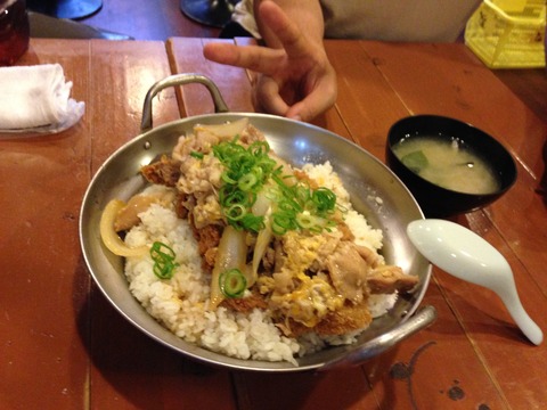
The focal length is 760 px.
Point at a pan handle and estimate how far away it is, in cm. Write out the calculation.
Pixel: (385, 339)
Endpoints: (319, 370), (435, 312)
Apparent span = sqrt((435 - 319)**2 + (370 - 312)**2) = 130 px
True span ~ 8.0 cm
Depth = focal length * true span / apparent span = 760 * 8.0 / 130 = 46.8 cm
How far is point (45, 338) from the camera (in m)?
0.53
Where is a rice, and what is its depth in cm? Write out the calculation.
Pixel: (221, 320)
Endpoints: (130, 284), (394, 295)
Apparent span = sqrt((394 - 130)**2 + (295 - 284)**2) = 264 px
True span ~ 18.8 cm
Depth = focal length * true span / apparent span = 760 * 18.8 / 264 = 54.1 cm
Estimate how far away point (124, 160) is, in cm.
61.6
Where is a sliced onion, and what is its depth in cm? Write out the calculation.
Pixel: (228, 260)
Endpoints: (212, 308), (237, 230)
Apparent span = sqrt((237 - 212)**2 + (308 - 230)**2) = 82 px
True span ~ 5.9 cm
Depth = focal length * true span / apparent span = 760 * 5.9 / 82 = 54.7 cm
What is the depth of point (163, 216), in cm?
59.6
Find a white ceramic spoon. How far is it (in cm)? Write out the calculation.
Pixel: (472, 264)
Endpoints: (418, 220), (543, 334)
Apparent span = sqrt((543 - 418)**2 + (334 - 220)**2) = 169 px
True span ~ 12.7 cm
Depth = focal length * true span / apparent span = 760 * 12.7 / 169 = 57.1 cm
